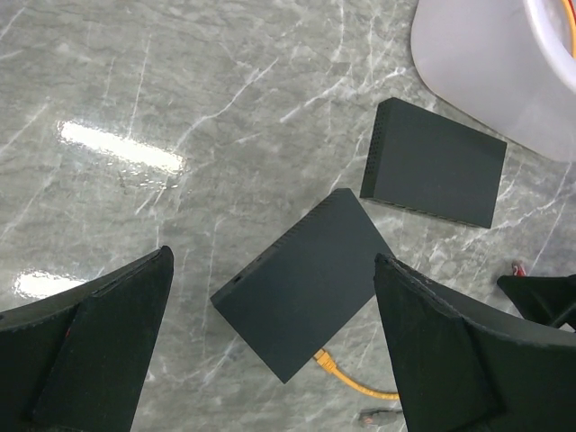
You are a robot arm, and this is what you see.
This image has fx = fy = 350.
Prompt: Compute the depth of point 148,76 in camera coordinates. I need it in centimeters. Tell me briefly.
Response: Seen from the camera, point 148,76 lies at a depth of 28.4 cm.

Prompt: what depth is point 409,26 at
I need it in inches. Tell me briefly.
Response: Point 409,26 sits 14.5 in from the camera.

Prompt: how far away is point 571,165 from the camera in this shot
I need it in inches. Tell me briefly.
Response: Point 571,165 has a depth from the camera of 18.4 in.

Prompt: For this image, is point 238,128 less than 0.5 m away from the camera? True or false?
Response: true

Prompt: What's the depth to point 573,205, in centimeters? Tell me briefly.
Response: Point 573,205 is at a depth of 47.3 cm.

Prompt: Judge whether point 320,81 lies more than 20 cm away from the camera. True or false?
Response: true

